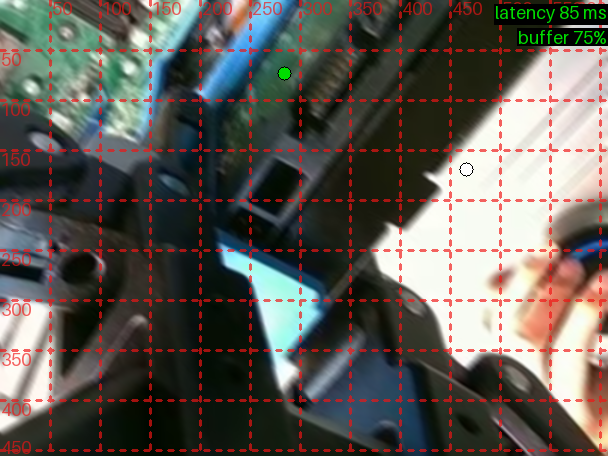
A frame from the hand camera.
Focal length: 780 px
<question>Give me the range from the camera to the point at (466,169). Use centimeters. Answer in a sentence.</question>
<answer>Looking through the camera, the point at (466,169) is about 47.6 cm away.</answer>
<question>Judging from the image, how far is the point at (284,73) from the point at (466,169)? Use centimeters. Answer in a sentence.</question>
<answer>A string stretched from the point at (284,73) to the point at (466,169) would measure 35.5 cm.</answer>
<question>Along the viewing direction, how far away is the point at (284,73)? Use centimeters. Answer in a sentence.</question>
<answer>The estimated depth of the point at (284,73) from the camera is 13.4 cm.</answer>
